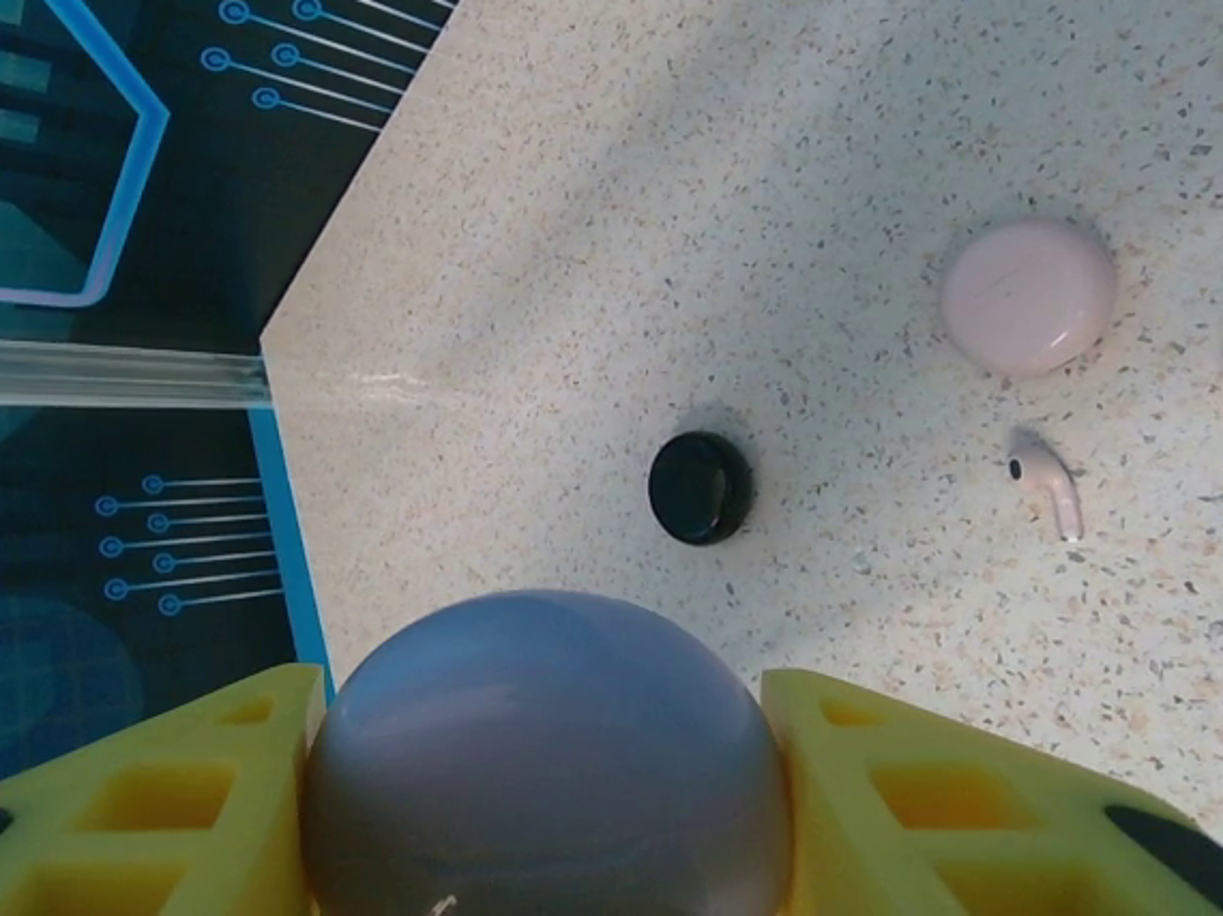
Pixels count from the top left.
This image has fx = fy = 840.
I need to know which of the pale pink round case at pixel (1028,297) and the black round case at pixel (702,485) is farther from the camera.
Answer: That's the black round case.
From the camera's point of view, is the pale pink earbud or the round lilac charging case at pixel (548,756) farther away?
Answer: The pale pink earbud, by depth.
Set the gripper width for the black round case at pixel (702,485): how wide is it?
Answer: Around 2 inches across.
